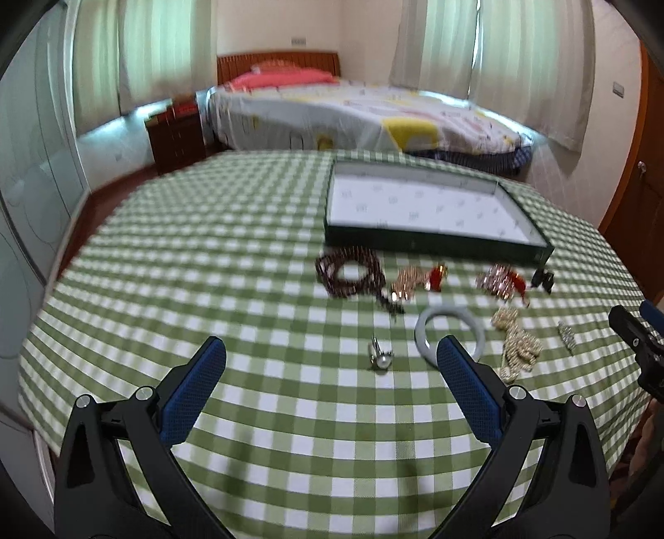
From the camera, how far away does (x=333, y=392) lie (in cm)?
17.7

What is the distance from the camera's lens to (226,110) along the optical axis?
1.390m

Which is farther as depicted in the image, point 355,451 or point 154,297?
point 154,297

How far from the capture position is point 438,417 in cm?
15.9

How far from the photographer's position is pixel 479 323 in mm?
217

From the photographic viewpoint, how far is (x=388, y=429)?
15.5 cm

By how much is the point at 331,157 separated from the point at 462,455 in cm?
54.9

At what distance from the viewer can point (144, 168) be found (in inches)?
70.08

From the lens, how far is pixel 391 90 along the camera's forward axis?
5.047 ft

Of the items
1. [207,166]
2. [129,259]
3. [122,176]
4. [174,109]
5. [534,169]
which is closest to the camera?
[129,259]

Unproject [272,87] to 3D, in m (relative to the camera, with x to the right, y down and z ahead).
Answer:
(-0.472, -1.420, 1.609)

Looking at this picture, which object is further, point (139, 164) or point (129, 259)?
point (139, 164)

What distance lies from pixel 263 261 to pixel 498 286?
268mm

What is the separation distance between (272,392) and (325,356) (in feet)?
0.171

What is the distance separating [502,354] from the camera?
193mm

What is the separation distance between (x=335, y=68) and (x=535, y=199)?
280.6 centimetres

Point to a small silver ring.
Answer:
(380, 356)

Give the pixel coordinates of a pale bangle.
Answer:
(450, 331)

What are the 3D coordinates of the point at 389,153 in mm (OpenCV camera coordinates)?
(143, -289, 591)
